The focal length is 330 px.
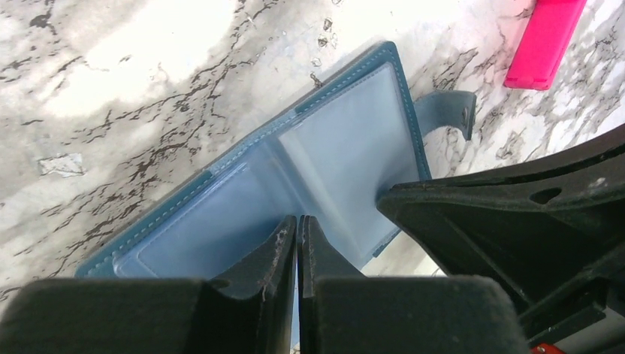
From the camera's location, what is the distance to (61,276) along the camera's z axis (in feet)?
0.386

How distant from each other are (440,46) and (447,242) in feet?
0.340

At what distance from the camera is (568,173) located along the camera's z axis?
0.362ft

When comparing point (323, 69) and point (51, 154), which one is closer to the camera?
point (51, 154)

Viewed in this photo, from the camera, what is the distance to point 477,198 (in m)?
0.127

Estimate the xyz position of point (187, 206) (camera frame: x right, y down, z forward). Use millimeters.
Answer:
(-49, 12, 128)

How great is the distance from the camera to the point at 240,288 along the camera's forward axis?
6.9 centimetres

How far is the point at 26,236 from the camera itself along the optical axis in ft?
0.349

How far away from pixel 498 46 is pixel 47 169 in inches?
9.21

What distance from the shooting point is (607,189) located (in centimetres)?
9.0

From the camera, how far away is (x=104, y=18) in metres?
0.101

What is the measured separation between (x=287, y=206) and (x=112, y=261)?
7.2 centimetres

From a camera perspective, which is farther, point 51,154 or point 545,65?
point 545,65

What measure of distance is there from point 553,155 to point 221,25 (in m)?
0.138

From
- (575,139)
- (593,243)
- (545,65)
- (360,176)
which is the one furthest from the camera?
(575,139)

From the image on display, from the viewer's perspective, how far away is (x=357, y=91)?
153 mm

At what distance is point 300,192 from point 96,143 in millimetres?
82

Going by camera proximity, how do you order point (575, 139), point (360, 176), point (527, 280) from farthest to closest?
1. point (575, 139)
2. point (360, 176)
3. point (527, 280)

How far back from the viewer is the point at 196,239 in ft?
0.438

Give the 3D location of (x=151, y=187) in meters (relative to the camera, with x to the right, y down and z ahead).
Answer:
(-0.060, 0.004, 0.121)

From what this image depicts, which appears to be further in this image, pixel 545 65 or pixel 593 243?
pixel 545 65

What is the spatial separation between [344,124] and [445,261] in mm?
82

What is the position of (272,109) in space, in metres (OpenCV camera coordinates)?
(-0.017, -0.028, 0.137)
